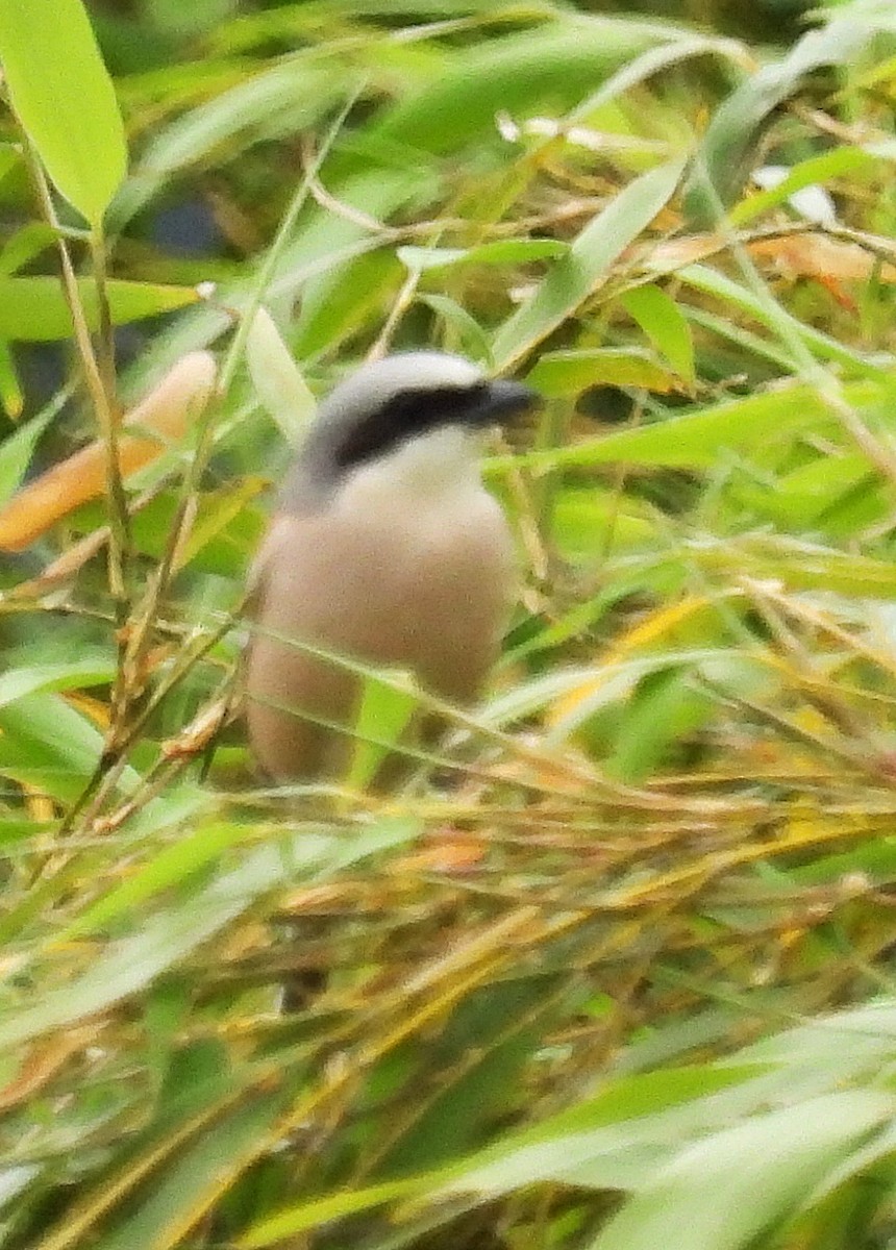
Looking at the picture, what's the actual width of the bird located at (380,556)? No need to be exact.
5 centimetres
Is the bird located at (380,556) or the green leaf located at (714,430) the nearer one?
the green leaf
